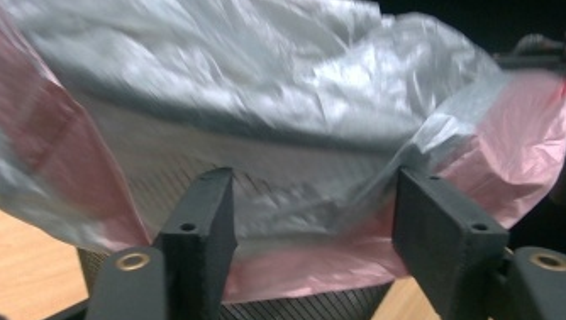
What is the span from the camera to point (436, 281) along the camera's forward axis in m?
0.08

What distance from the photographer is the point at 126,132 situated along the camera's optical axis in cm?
10.1

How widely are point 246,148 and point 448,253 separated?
0.181 ft

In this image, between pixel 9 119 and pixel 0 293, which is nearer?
pixel 9 119

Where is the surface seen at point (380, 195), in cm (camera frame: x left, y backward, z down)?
(-2.8, -10.5, 1.0)

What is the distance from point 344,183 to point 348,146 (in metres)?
0.01

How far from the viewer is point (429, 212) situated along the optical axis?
8.4cm

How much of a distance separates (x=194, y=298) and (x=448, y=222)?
0.181 ft

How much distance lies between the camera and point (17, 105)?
98 millimetres

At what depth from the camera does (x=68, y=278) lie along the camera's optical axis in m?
0.35

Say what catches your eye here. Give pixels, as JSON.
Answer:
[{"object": "folded pink hem", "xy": [316, 266]}]

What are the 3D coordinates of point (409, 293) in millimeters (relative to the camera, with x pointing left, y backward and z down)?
(-149, -429, 158)

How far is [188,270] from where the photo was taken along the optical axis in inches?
2.84

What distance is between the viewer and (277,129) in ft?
0.32

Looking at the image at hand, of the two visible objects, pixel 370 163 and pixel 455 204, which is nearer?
pixel 455 204

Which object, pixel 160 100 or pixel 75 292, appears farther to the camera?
pixel 75 292

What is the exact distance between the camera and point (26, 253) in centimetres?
36.4

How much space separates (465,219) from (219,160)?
6.4cm
